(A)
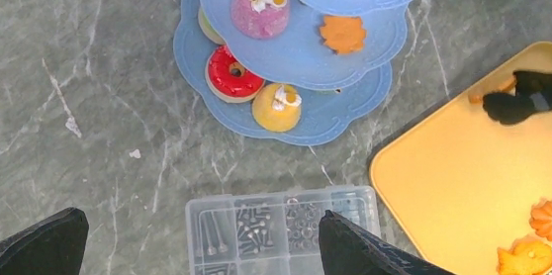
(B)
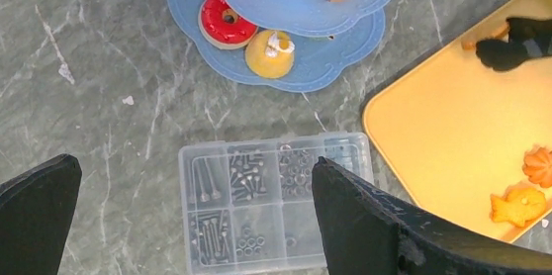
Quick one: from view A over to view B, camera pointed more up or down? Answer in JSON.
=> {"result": "down"}
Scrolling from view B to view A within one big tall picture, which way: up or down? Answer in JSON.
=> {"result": "up"}
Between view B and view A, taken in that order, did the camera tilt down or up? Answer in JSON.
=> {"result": "up"}
